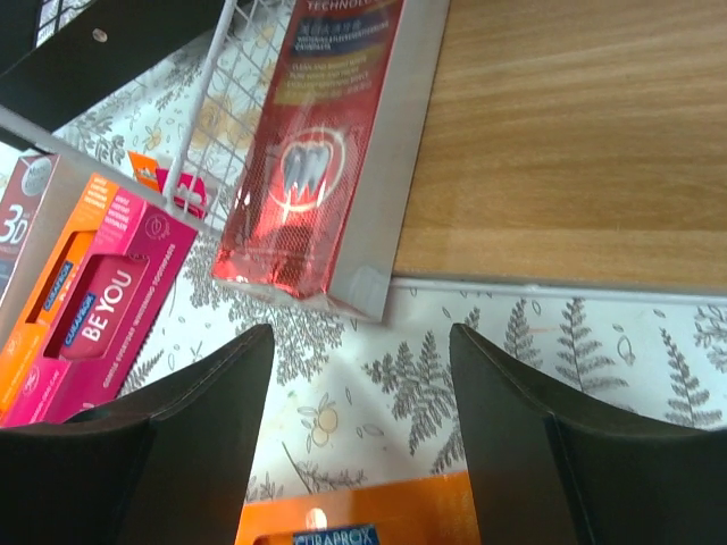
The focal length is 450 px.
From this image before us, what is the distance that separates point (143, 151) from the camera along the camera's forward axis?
319 millimetres

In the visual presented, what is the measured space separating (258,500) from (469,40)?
0.23m

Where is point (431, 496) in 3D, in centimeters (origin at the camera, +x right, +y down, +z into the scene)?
(2.0, 6.6, 13.4)

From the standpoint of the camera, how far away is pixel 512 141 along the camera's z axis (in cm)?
17.6

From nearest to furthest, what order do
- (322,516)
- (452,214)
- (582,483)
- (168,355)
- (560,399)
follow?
(582,483), (560,399), (322,516), (452,214), (168,355)

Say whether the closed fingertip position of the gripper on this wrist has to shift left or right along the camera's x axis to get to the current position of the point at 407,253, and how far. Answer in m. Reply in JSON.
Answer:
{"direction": "right", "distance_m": 0.019}

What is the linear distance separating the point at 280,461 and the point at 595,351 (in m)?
0.14

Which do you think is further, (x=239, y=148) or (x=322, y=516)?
(x=239, y=148)

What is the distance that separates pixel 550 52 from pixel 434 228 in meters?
0.09

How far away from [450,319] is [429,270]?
0.02 m

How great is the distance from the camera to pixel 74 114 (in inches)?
13.10

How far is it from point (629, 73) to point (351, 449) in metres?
0.18

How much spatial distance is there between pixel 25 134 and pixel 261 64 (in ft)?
0.65

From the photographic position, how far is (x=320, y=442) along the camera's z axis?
0.19m

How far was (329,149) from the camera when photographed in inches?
6.38

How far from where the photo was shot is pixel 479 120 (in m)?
0.18

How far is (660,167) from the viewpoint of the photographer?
0.15 metres

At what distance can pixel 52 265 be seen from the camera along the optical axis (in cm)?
26.7

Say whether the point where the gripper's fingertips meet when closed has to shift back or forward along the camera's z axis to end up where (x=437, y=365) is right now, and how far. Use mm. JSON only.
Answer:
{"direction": "forward", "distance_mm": 28}

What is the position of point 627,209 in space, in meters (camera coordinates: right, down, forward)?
(0.089, -0.023, 0.149)

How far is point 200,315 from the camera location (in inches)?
9.65

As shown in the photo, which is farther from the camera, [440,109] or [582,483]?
[440,109]

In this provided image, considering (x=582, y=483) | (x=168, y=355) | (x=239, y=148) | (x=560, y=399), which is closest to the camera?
(x=582, y=483)

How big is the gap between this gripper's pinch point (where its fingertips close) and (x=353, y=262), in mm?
25

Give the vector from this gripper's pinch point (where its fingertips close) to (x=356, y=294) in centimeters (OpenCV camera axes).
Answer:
(-0.1, -1.3, 1.0)

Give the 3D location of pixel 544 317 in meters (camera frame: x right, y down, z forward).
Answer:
(0.067, 0.015, 0.164)

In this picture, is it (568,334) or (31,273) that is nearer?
(568,334)
